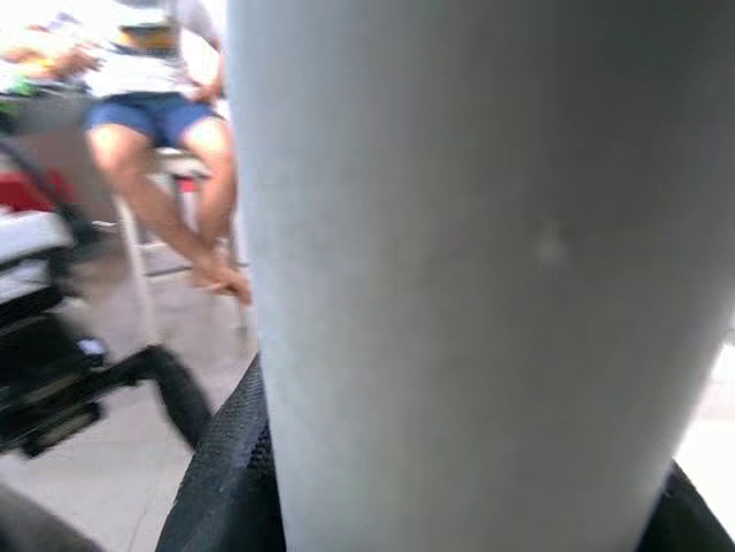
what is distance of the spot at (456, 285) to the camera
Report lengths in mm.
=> 47 mm
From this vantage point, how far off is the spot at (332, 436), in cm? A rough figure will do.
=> 6 cm
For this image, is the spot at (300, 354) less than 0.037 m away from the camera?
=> nope
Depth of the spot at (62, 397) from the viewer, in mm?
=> 187 mm
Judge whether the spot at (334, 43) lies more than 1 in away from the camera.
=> yep
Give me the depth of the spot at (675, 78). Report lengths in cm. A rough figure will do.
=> 4 cm
